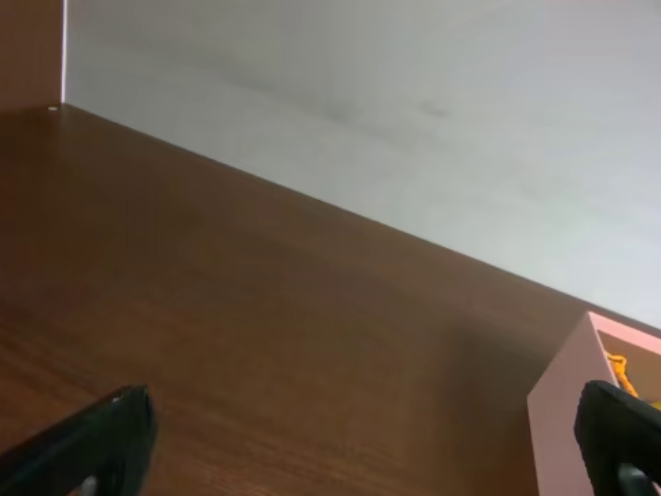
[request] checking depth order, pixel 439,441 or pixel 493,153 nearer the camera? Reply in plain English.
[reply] Weighing pixel 439,441 against pixel 493,153 for camera distance, the nearer is pixel 439,441.
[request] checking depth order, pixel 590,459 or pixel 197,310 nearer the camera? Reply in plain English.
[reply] Weighing pixel 590,459 against pixel 197,310 for camera distance, the nearer is pixel 590,459.
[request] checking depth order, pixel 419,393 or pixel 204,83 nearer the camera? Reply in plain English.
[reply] Weighing pixel 419,393 against pixel 204,83 for camera distance, the nearer is pixel 419,393.
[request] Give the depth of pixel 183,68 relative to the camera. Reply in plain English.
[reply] From the lens, pixel 183,68 is about 24.8 inches away.
